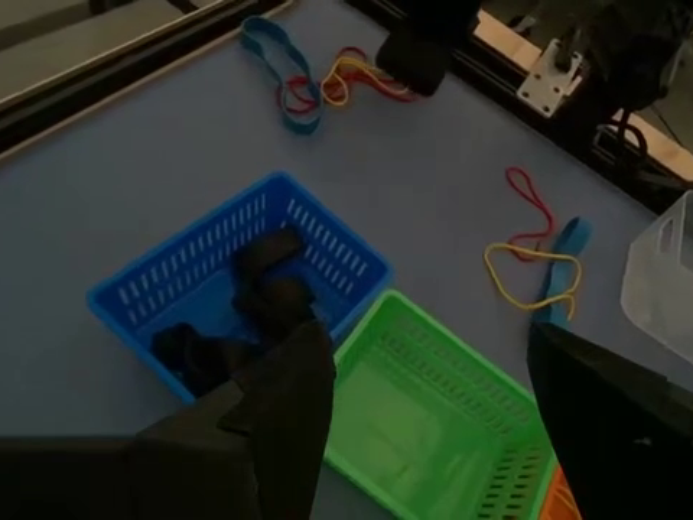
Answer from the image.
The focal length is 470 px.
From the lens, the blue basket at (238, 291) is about 34 cm away.
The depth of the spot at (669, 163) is 59 cm.
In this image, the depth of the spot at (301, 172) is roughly 43 cm.
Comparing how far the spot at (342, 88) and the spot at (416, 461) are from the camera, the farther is the spot at (342, 88).
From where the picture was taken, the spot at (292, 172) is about 42 cm away.
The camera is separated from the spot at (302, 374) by 8 cm.
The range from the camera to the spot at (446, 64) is 42 cm.
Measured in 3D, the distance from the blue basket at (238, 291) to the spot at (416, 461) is 17 cm.
